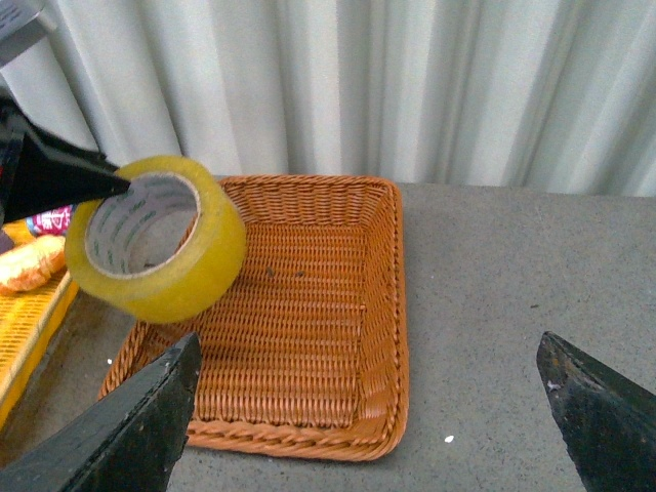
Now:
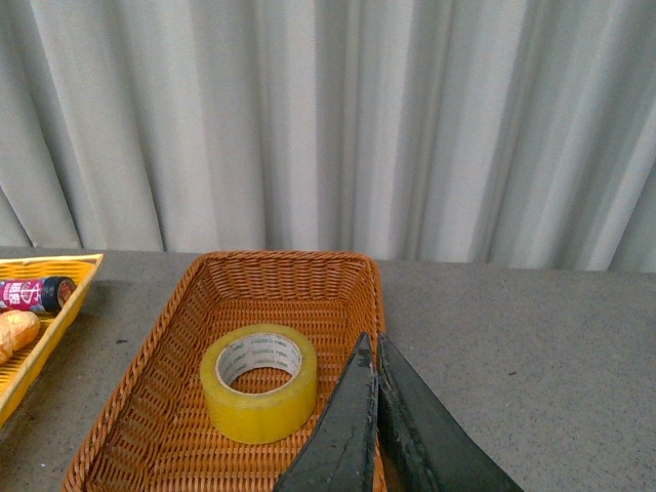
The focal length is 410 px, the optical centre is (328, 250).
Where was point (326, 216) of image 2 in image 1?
[350, 137]
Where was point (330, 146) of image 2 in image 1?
[354, 57]
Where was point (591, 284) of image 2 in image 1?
[637, 212]
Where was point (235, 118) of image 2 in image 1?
[249, 28]
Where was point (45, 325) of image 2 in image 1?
hidden
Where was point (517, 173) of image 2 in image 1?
[566, 86]
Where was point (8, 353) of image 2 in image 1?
[46, 275]
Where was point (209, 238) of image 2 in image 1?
[231, 162]
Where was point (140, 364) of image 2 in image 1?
hidden
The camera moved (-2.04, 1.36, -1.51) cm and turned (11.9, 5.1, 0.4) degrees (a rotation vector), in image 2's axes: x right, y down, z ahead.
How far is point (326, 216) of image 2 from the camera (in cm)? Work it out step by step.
In image 1: (350, 137)
Lens distortion: small
With the camera's turn undone = (350, 137) rotated by (-11.9, -5.1, -0.4) degrees = (313, 225)
Shift in x = 313 - 326 = -13 px
Pixels from centre = 313 - 328 = -15 px
Depth = (focal length × move right - pixels from centre × move ahead) / shift = (410 × (-2.04) - (-15) × (-1.51)) / (-13) = (-836.4 - 22.65) / (-13) = -859.05 / (-13) = 66.1 cm
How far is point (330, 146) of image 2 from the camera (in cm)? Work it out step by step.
In image 1: (354, 57)
Lens distortion: small
With the camera's turn undone = (354, 57) rotated by (-11.9, -5.1, -0.4) degrees = (316, 153)
Shift in x = 316 - 330 = -14 px
Pixels from centre = 316 - 328 = -12 px
Depth = (focal length × move right - pixels from centre × move ahead) / shift = (410 × (-2.04) - (-12) × (-1.51)) / (-14) = (-836.4 - 18.12) / (-14) = -854.52 / (-14) = 61.0 cm
